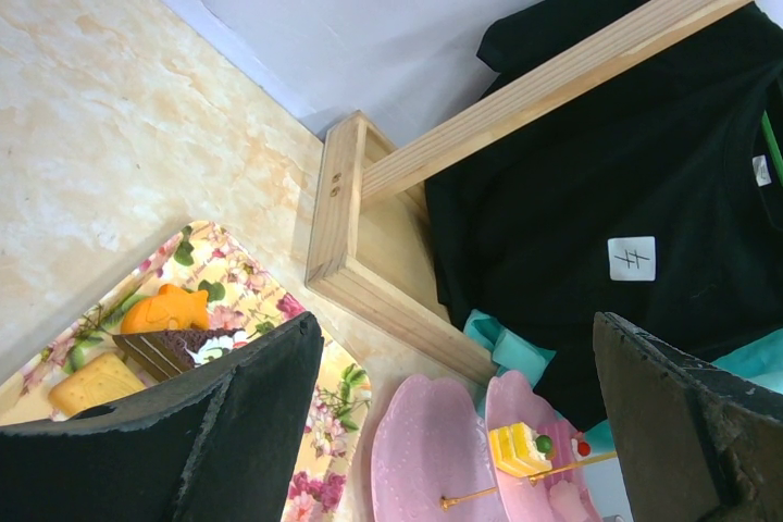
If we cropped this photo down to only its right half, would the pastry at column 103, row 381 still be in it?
no
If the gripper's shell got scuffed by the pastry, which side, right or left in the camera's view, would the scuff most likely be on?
left
